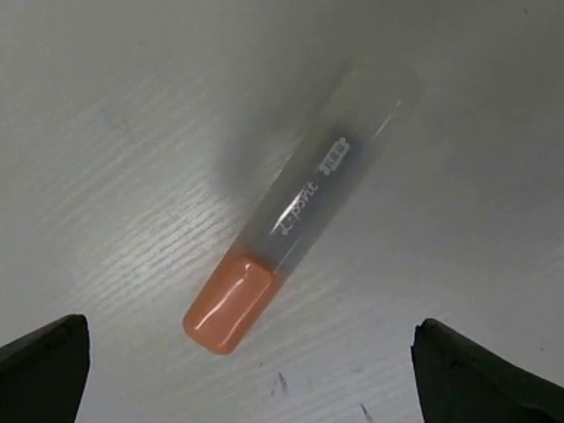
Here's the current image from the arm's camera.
The marker located at [294, 214] appears at a camera distance of 19.7 cm.
The surface at [96, 218] appears at a camera distance of 21.9 cm.
The surface at [454, 417] appears at a camera distance of 11.4 cm.
The surface at [101, 35] appears at a camera distance of 19.9 cm.
The surface at [445, 255] appears at a camera distance of 20.1 cm.
The surface at [560, 164] appears at a camera distance of 18.6 cm.
In camera coordinates, the surface at [300, 112] has a depth of 19.5 cm.
The estimated depth of the surface at [76, 372] from the camera is 13.8 cm.
